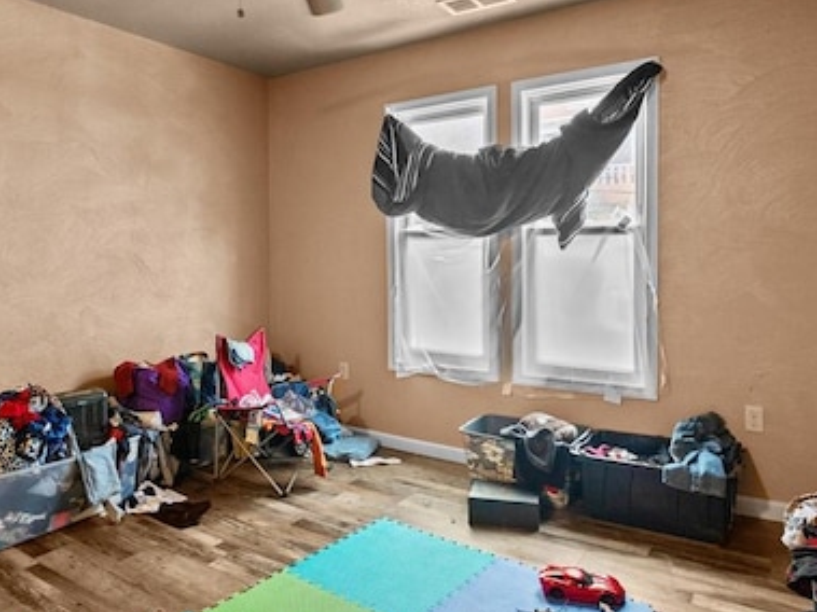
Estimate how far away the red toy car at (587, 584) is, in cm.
227.6
